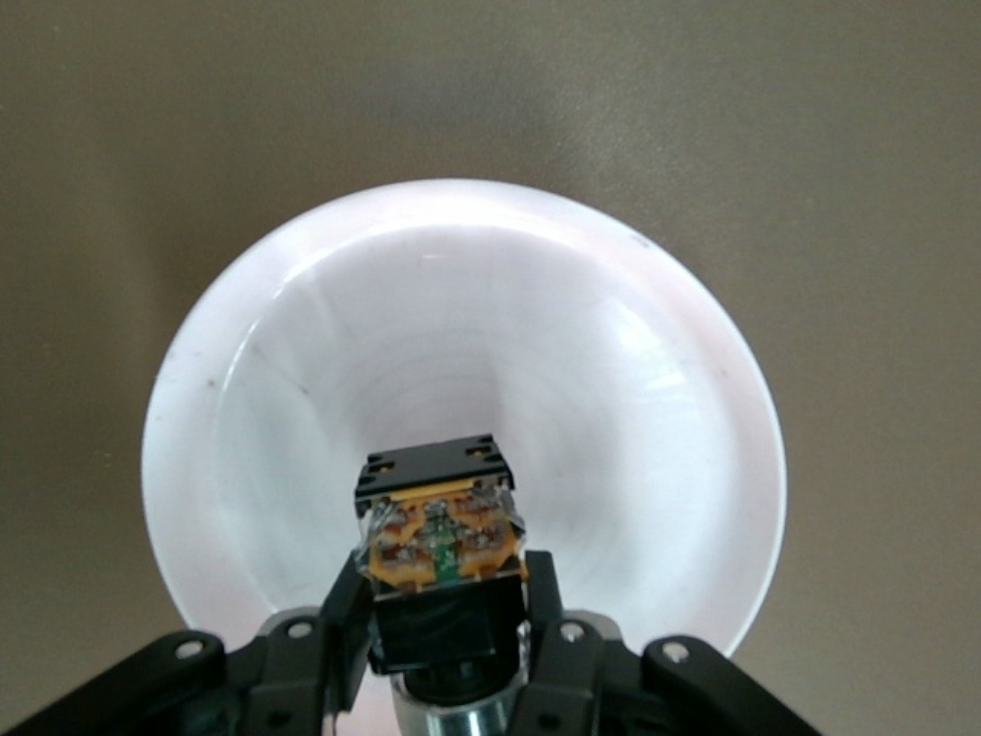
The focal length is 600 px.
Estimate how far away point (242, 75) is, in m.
0.163
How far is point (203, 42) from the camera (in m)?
0.161
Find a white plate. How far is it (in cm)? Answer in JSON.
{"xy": [414, 313], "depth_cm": 17.1}
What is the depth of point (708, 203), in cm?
16.6
